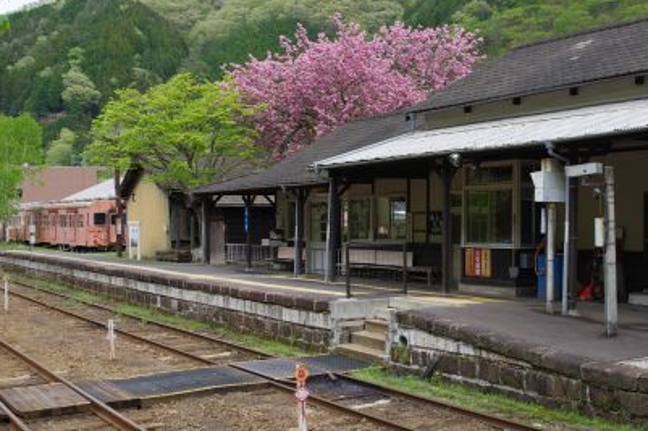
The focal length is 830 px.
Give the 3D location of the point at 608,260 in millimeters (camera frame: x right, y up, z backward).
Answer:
(3692, -594, -10432)

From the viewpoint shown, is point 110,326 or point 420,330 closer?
point 420,330

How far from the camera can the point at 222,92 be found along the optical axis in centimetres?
3308

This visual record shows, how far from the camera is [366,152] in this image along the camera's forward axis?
1857 centimetres

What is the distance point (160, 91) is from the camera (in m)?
32.7

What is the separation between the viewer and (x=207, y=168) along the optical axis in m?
33.5

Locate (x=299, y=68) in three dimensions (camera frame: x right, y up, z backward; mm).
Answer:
(-967, 6209, -35494)

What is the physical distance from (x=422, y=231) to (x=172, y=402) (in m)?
9.51

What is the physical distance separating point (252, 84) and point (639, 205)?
23878 mm

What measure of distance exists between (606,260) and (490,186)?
6101 millimetres

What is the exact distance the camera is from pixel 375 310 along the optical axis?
14.3 metres

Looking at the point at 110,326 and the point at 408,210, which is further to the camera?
the point at 408,210

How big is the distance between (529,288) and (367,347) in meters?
3.97

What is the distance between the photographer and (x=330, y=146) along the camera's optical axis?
2502 centimetres

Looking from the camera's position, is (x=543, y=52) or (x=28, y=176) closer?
(x=543, y=52)

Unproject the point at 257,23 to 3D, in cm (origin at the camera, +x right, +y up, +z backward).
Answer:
(-607, 1812, -7975)

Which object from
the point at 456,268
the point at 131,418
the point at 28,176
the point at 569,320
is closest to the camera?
the point at 131,418

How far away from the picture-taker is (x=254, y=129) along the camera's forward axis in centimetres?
3499

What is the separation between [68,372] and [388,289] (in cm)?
672

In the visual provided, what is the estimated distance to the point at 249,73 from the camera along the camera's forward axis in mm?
36294

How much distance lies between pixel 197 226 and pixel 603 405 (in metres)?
25.6

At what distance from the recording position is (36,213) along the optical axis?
5636 cm

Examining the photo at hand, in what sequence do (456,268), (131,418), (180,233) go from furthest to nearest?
(180,233) > (456,268) > (131,418)
